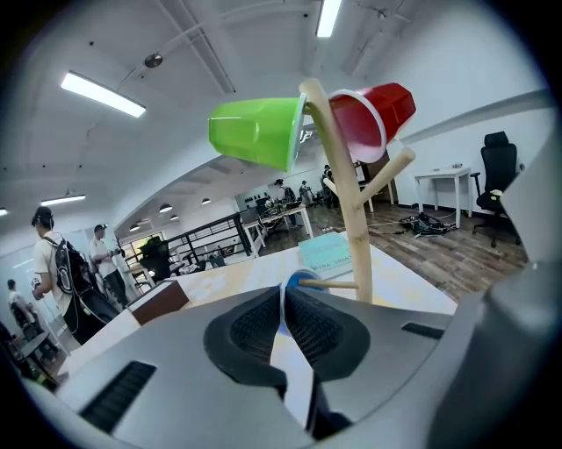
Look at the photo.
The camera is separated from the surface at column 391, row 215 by 2.4 metres.
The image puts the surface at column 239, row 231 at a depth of 2.6 metres.
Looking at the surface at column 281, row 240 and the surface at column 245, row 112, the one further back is the surface at column 281, row 240.
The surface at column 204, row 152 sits 2.5 metres from the camera.
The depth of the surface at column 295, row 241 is 2.9 metres.
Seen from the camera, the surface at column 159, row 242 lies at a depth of 2.0 metres.
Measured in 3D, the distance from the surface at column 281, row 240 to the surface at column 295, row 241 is 0.4 metres.
